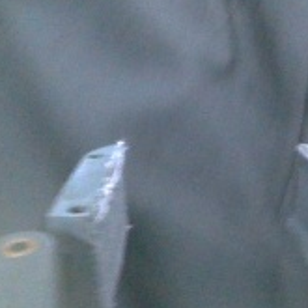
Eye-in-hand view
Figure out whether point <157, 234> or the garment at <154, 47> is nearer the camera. The closer one is point <157, 234>.
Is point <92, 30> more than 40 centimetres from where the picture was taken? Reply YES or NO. NO
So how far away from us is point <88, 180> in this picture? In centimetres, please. Approximately 8.6 centimetres.
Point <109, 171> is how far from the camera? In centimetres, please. It's roughly 8.9 centimetres from the lens.
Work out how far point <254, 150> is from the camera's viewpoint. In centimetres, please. Maybe 18.4 centimetres.
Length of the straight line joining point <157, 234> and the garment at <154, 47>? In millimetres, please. Just about 97 millimetres.
